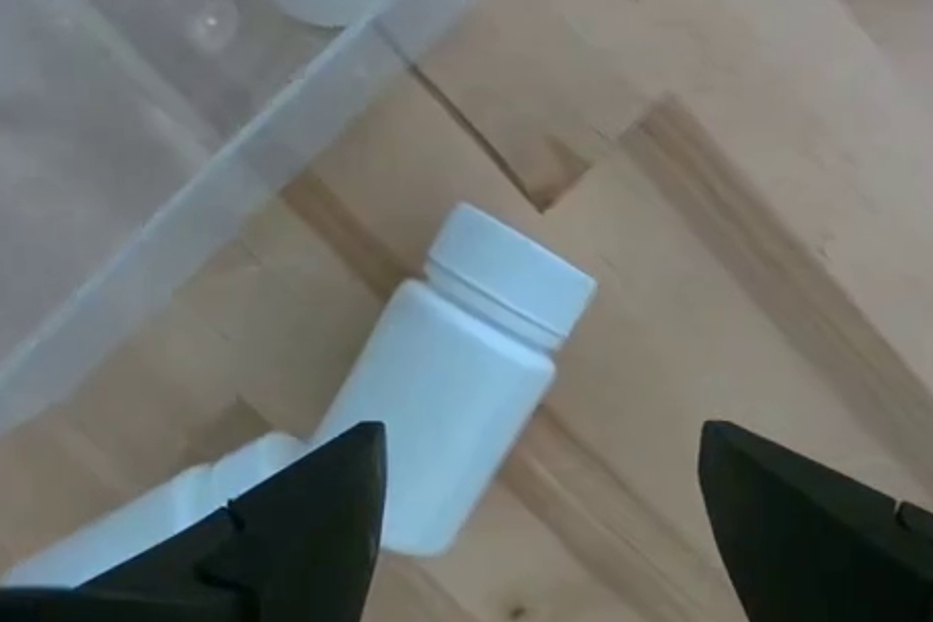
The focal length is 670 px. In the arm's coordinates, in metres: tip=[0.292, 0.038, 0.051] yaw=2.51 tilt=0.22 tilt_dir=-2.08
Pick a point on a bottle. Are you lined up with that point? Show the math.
Bottle: at (452, 377)
Where the gripper would land: (549, 405)
Gap right in the picture: about -0.021 m
Gap up in the picture: about 0.008 m
Picture right, in the arm's axes = (cos(yaw), sin(yaw)) = (cos(2.51), sin(2.51)) = (-0.807, 0.590)
Picture up, in the arm's axes = (-sin(yaw), cos(yaw)) = (-0.590, -0.807)
Move = gap right * picture right + gap up * picture up = -0.021 * (-0.807, 0.590) + 0.008 * (-0.590, -0.807) = (0.012, -0.019) m
Goal = tip + move = (0.292, 0.038) + (0.012, -0.019) = (0.304, 0.019) m
Length of the move = sqrt(0.012^2 + (-0.019)^2) = 0.022 m
Lined up (within 0.02 m)? 0.022 >= 0.02, so no
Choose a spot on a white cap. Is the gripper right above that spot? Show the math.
White cap: at (484, 253)
Where the gripper would land: (549, 405)
Gap right in the picture: about -0.014 m
Gap up in the picture: about 0.033 m
Picture right, in the arm's axes = (cos(yaw), sin(yaw)) = (cos(2.51), sin(2.51)) = (-0.807, 0.590)
Picture up, in the arm's axes = (-sin(yaw), cos(yaw)) = (-0.590, -0.807)
Move = gap right * picture right + gap up * picture up = -0.014 * (-0.807, 0.590) + 0.033 * (-0.590, -0.807) = (-0.008, -0.035) m
Goal = tip + move = (0.292, 0.038) + (-0.008, -0.035) = (0.284, 0.003) m
Length of the move = sqrt((-0.008)^2 + (-0.035)^2) = 0.036 m
Lined up (within 0.02 m)? 0.036 >= 0.02, so no
